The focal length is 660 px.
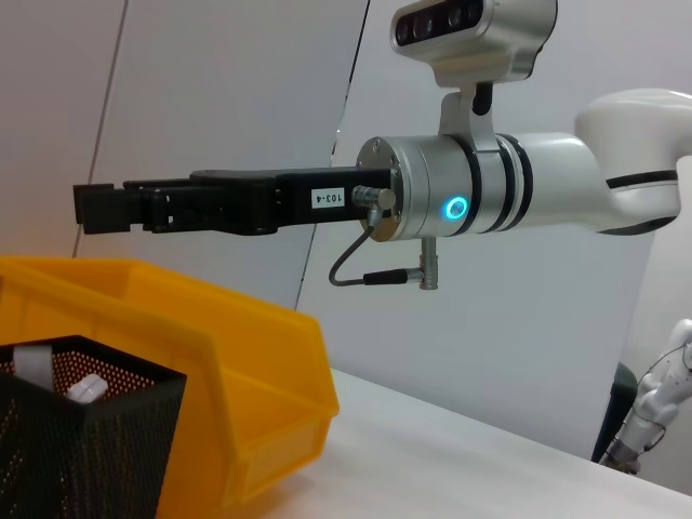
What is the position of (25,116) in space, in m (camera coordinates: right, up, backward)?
(-0.209, 0.098, -0.444)

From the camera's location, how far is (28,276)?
0.436 meters

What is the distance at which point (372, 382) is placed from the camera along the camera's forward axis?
2.842 ft

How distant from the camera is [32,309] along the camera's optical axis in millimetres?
440

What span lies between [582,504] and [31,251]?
50.7cm

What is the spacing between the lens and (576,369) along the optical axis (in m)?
0.793

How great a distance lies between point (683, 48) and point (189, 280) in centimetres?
60.7

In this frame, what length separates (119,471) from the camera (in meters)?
0.296

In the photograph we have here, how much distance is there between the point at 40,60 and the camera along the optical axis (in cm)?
44.2

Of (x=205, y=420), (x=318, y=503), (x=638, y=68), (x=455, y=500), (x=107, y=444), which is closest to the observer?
(x=107, y=444)

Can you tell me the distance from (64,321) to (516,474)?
0.434 metres

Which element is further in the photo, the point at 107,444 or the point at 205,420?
the point at 205,420

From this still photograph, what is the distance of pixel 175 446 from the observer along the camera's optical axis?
0.392 metres

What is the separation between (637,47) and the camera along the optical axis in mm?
762

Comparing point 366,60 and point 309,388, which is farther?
point 366,60

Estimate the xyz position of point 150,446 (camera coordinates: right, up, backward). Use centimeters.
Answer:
(-8.9, -8.7, -31.4)

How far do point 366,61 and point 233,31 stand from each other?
0.282 metres

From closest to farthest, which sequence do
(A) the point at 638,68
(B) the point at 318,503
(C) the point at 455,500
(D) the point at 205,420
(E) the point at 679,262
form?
1. (D) the point at 205,420
2. (B) the point at 318,503
3. (C) the point at 455,500
4. (A) the point at 638,68
5. (E) the point at 679,262

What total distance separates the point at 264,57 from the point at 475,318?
1.320 ft

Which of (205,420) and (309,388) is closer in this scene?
(205,420)

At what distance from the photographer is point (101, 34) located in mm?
481

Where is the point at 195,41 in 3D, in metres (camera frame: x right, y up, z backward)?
(-0.124, 0.190, -0.571)

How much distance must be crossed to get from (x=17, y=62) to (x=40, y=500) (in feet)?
0.943
